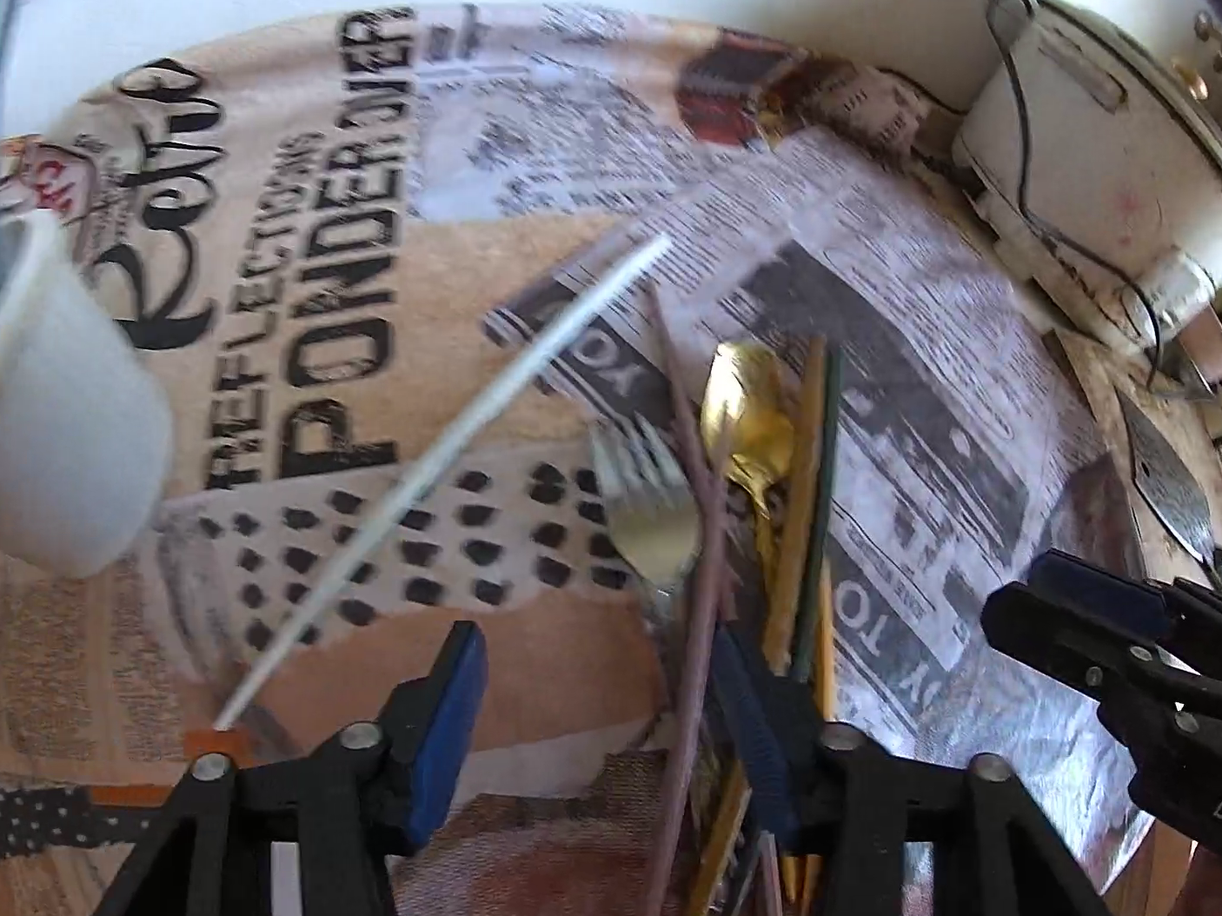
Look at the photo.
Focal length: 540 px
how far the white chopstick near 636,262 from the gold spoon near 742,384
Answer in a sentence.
The distance is about 3 inches.
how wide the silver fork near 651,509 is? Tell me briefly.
About 1 inch across.
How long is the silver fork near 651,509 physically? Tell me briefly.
2 inches or so.
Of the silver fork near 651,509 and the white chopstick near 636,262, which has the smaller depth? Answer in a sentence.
The silver fork is nearer.
